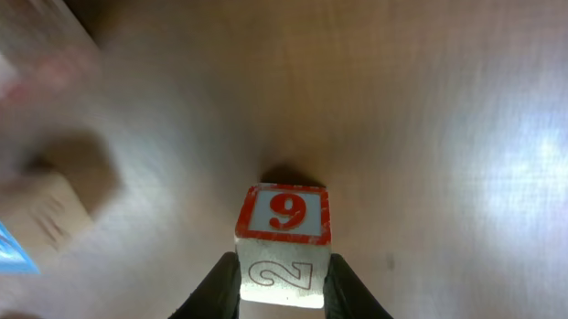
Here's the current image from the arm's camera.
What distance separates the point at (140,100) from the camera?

In this image, the depth of the point at (140,100) is roughly 10.6 cm.

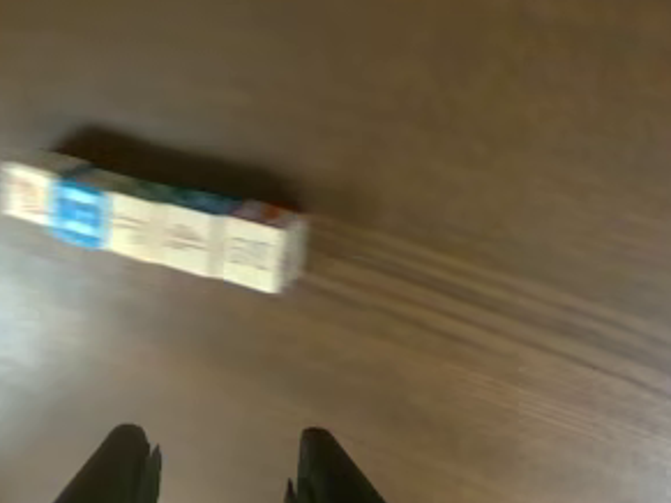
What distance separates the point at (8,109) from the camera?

In this image, the depth of the point at (8,109) is roughly 38.3 cm.

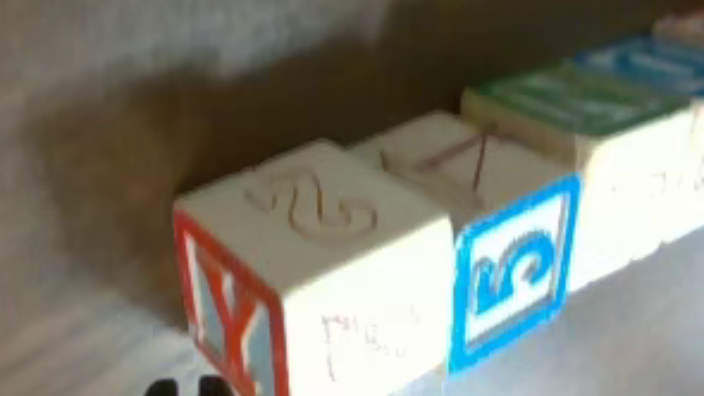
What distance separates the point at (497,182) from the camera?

In this image, the depth of the point at (497,182) is roughly 13.4 cm.

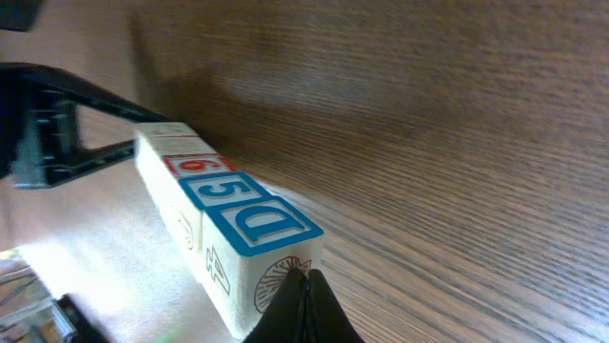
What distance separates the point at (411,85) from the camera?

In this image, the depth of the point at (411,85) is roughly 11.7 cm.

